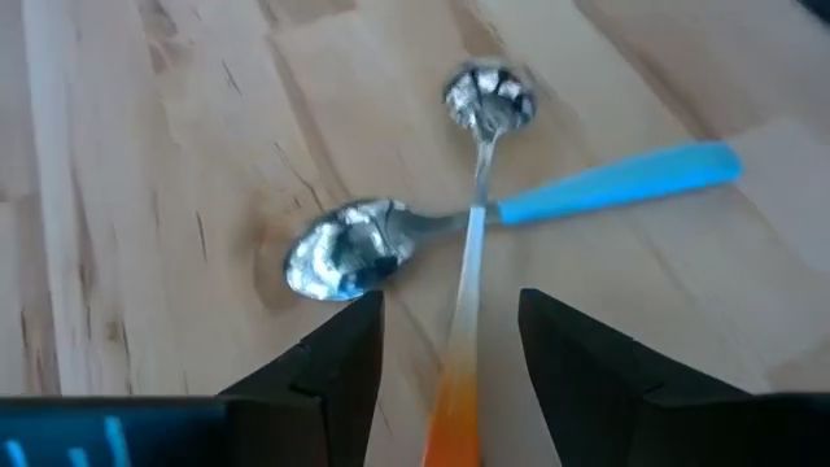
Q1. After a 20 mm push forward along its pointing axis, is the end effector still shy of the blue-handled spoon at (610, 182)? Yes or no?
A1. Yes.

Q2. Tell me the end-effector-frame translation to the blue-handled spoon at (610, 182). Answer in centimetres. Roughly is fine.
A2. Right 5 cm, up 3 cm, forward 3 cm.

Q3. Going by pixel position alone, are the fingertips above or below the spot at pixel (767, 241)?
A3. Below.

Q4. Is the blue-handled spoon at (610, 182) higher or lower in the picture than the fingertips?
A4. Higher.

